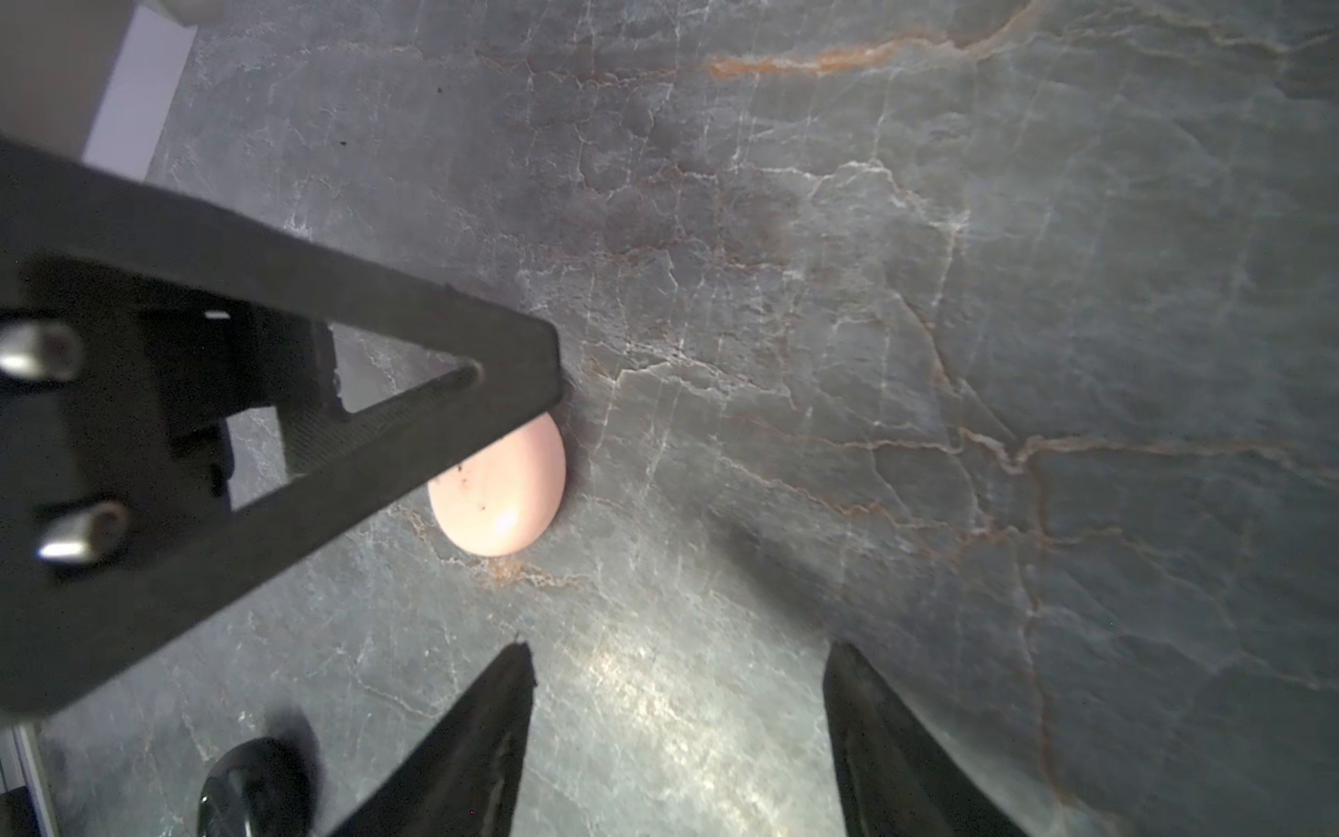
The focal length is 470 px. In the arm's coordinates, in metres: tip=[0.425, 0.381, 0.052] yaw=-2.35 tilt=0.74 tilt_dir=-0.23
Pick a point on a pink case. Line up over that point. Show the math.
Pink case: at (508, 499)
Where the gripper would land: (729, 620)
Error right in the image ≈ -0.061 m
Error up in the image ≈ 0.029 m
Image right, in the arm's axes = (cos(yaw), sin(yaw)) = (cos(-2.35), sin(-2.35)) = (-0.703, -0.711)
Image up, in the arm's axes = (-sin(yaw), cos(yaw)) = (0.711, -0.703)
Move = error right × image right + error up × image up = -0.061 × (-0.703, -0.711) + 0.029 × (0.711, -0.703) = (0.064, 0.023) m
New position = tip + move = (0.425, 0.381) + (0.064, 0.023) = (0.489, 0.404) m
Distance to move = √(0.064² + 0.023²) = 0.068 m
Lined up to begin with (within 0.02 m)? 0.068 ≥ 0.02, so no
